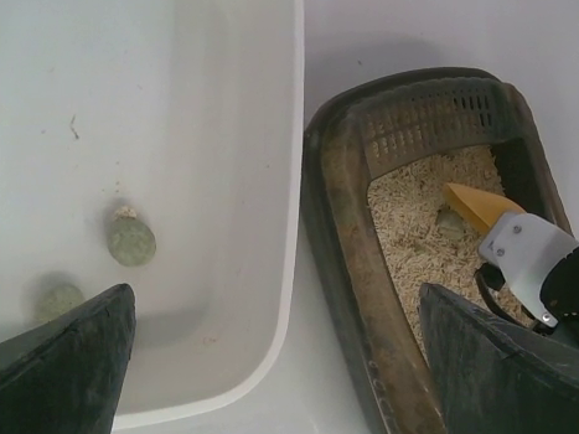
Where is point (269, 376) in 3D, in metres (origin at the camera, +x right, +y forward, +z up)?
(-0.016, 0.391, -0.131)

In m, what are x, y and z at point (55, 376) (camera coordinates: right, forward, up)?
(-0.047, 0.095, -0.032)

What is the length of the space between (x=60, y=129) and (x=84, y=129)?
0.017 metres

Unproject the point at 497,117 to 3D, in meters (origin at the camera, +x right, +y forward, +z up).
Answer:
(0.193, 0.452, 0.092)

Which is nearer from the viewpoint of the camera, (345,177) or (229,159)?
(345,177)

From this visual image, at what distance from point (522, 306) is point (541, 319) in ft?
0.127

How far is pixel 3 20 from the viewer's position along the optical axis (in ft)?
1.087

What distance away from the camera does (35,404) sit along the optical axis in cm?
8.7

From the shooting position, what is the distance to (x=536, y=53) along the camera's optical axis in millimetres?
611

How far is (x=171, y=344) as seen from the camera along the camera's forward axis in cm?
35.3

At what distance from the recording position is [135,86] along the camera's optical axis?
368mm

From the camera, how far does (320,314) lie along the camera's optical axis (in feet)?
1.380

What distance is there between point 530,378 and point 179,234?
313 mm

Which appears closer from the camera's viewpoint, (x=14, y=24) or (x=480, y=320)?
(x=480, y=320)

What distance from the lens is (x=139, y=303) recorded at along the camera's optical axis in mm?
348

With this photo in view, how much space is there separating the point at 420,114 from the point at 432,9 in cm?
19.2

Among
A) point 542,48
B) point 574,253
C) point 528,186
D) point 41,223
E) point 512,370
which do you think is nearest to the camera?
point 512,370

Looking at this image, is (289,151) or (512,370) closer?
(512,370)

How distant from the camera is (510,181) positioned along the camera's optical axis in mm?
504

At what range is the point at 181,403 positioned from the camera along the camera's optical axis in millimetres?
280

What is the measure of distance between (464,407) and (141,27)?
361 millimetres

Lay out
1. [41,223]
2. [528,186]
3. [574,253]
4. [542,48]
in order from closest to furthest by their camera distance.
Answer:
1. [574,253]
2. [41,223]
3. [528,186]
4. [542,48]

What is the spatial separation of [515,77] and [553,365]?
58.4 centimetres
